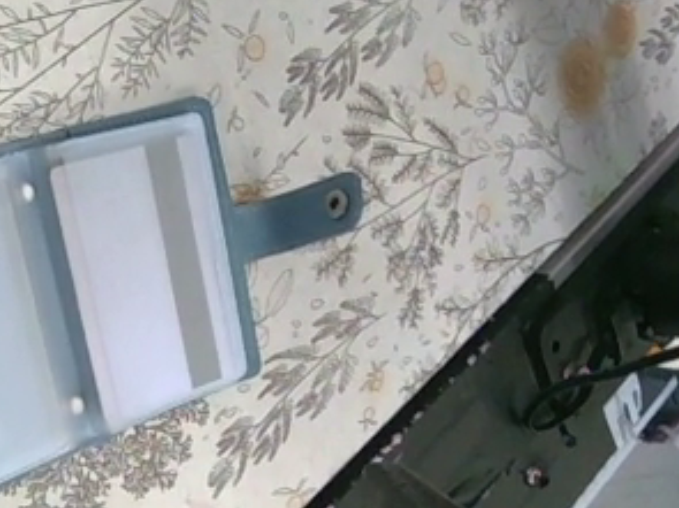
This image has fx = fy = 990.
Q: I'd like the distance from the camera to point x=443, y=42.
A: 44.0 cm.
Q: Which one is deeper in the image, point x=37, y=467 or point x=203, y=497?
A: Point x=203, y=497.
Q: In this photo, does point x=390, y=297 lie less than 20 cm from the point the shot was taken from?
A: No.
Q: How far does the camera sit from point x=229, y=265?
A: 35.0 cm.
Q: What distance is point x=206, y=95 from the camera at?
A: 35.4 cm.
Q: What depth does the camera see point x=346, y=375 at?
A: 41.1 cm.
Q: Quick check: how far is point x=390, y=297 from point x=443, y=42?
A: 11.0 cm.
